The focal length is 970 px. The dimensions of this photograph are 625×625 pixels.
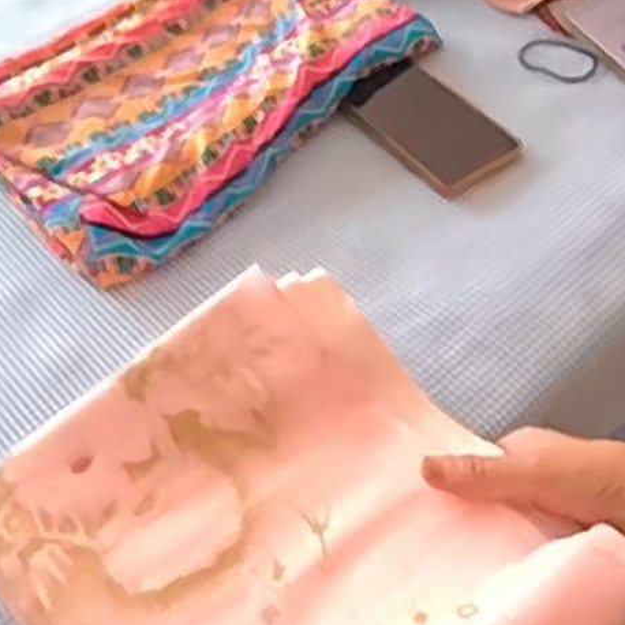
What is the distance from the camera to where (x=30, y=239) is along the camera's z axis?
70.9 centimetres

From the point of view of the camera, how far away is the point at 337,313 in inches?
22.15

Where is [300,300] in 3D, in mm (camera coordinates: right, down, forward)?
(-7, -8, 563)

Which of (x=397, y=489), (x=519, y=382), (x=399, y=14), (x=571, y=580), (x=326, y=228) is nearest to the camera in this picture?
(x=571, y=580)

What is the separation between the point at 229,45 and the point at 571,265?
0.353 m

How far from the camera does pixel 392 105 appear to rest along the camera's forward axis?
74.5cm

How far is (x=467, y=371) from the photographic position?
606mm

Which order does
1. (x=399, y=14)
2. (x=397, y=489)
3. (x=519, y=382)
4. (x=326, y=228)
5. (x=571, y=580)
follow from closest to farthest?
(x=571, y=580)
(x=397, y=489)
(x=519, y=382)
(x=326, y=228)
(x=399, y=14)

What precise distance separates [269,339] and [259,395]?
31 millimetres

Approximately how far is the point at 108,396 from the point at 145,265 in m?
0.150

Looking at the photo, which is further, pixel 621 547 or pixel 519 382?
pixel 519 382

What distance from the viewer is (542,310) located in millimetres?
623

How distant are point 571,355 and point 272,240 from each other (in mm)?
218

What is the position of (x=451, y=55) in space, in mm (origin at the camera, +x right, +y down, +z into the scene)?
(117, -216, 790)

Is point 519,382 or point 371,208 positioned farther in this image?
point 371,208

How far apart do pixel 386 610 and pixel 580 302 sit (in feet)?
0.834

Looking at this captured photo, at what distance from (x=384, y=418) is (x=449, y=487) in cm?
6.3

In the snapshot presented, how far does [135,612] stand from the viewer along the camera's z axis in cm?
47.8

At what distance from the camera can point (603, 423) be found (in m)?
0.607

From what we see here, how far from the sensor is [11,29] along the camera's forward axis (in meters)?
0.875

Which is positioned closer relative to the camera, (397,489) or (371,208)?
(397,489)

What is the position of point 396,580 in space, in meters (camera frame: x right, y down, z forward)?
(0.040, 0.125, 0.478)

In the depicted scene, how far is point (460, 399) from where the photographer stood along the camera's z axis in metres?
0.596
